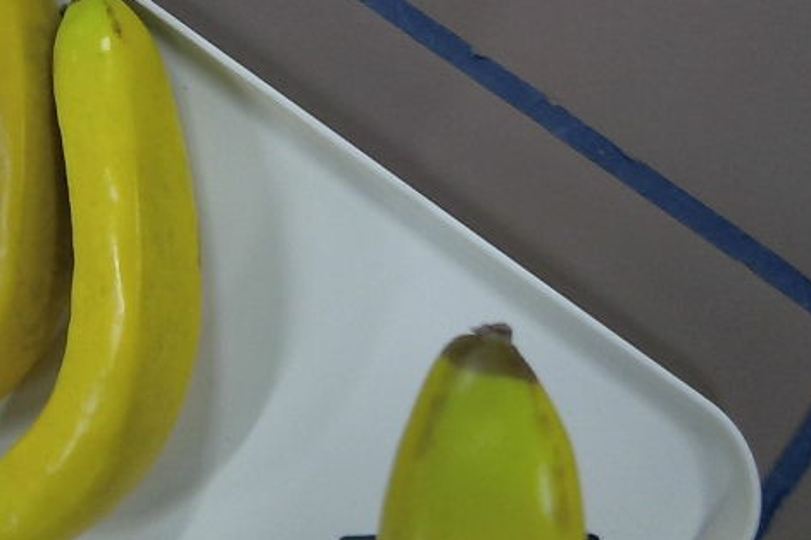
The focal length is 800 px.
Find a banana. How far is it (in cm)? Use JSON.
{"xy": [484, 478], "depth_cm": 14.7}
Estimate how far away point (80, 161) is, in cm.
26.3
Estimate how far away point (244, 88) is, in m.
0.291
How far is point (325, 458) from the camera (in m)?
0.277
